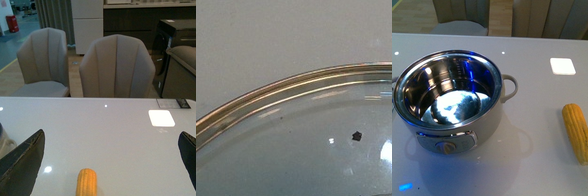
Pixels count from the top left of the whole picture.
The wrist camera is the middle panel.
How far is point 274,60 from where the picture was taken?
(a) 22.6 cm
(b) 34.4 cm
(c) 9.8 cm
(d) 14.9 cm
(a) 22.6 cm
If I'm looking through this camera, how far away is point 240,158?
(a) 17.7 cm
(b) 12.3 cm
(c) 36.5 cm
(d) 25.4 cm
(a) 17.7 cm
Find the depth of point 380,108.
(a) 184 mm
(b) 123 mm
(a) 184 mm
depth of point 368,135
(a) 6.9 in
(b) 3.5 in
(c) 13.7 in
(a) 6.9 in
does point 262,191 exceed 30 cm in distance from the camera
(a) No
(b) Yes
(a) No
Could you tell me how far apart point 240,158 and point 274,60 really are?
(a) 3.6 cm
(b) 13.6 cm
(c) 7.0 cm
(c) 7.0 cm
